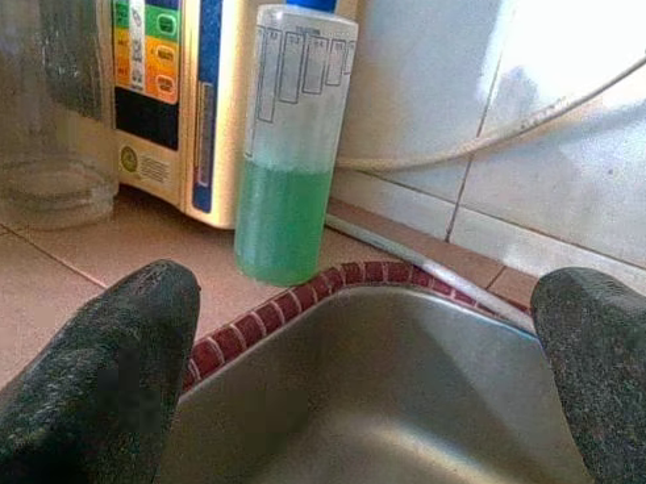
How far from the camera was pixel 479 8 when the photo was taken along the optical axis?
0.416 metres

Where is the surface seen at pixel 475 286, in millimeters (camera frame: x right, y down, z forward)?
(116, 34, 398)

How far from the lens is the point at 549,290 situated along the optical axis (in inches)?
3.79

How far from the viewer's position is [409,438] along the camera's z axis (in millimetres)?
426

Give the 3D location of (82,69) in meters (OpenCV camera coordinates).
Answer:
(-0.163, -0.117, 0.359)

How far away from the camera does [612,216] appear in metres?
0.402

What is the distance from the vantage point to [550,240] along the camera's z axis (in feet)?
1.412

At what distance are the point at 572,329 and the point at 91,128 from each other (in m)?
0.365

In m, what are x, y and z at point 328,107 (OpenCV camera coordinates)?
(0.003, -0.080, 0.313)

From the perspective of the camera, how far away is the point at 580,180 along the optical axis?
407 millimetres

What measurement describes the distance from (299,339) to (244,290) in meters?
0.052

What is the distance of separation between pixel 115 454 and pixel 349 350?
0.352 meters

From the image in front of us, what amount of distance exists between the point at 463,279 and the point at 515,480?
0.526 ft

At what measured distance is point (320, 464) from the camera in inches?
15.77

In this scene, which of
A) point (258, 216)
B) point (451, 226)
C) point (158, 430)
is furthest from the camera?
point (451, 226)

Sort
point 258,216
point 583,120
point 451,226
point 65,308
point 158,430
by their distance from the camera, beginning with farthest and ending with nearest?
point 451,226 > point 583,120 > point 258,216 > point 65,308 > point 158,430

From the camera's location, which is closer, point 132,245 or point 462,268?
point 132,245

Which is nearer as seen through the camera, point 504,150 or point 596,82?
point 596,82

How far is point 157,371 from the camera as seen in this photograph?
76 millimetres

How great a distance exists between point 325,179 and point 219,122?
0.080 m

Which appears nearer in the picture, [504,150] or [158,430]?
[158,430]

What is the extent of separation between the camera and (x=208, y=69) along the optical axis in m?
0.338

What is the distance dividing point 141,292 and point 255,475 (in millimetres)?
315
